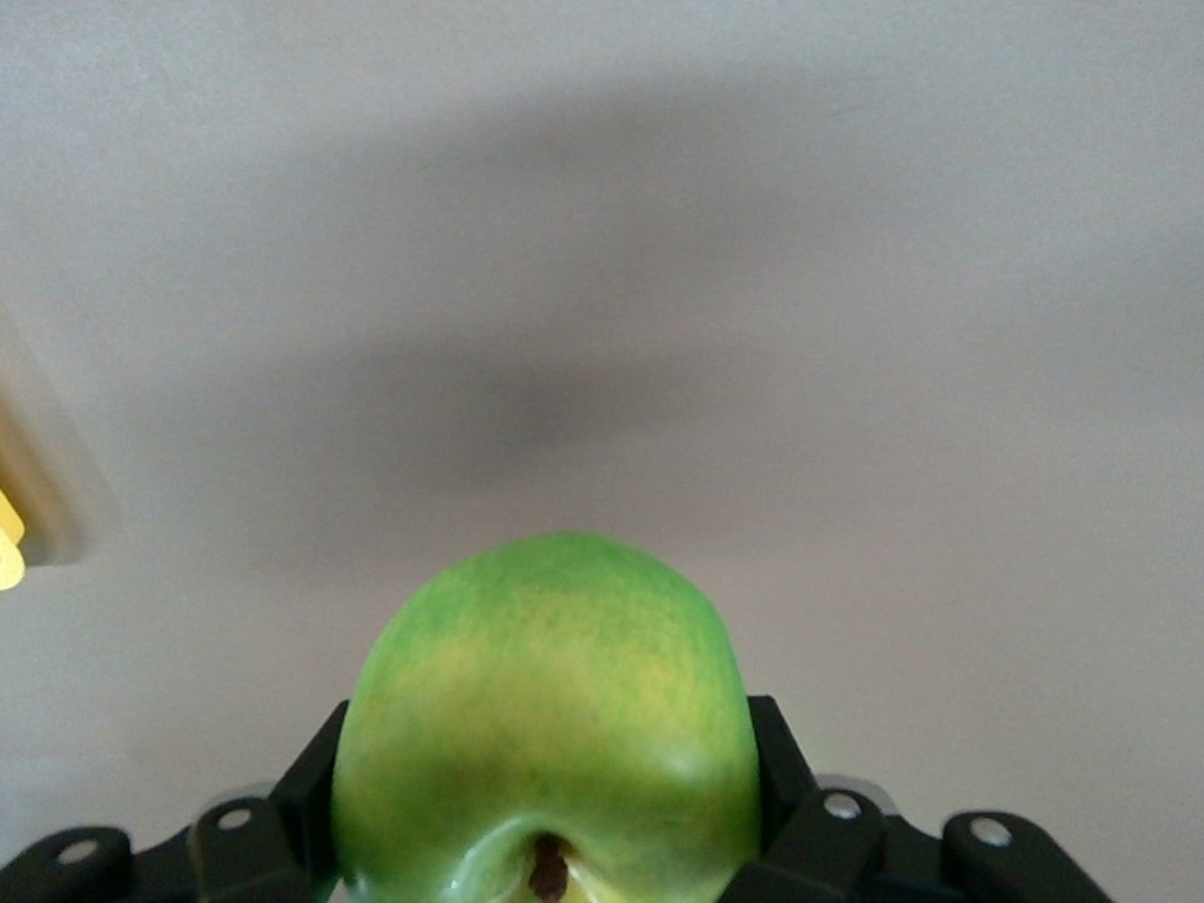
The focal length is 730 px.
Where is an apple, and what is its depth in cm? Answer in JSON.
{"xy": [550, 744], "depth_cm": 11.0}
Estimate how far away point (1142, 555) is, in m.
0.390
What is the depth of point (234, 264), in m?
0.368
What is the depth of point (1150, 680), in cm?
43.6
